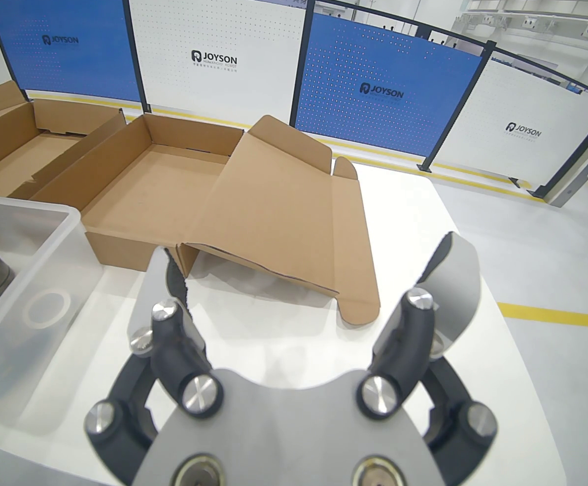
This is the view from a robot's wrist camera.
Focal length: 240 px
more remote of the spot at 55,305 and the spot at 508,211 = the spot at 508,211
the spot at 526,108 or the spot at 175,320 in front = the spot at 175,320
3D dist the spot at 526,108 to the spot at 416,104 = 99 cm
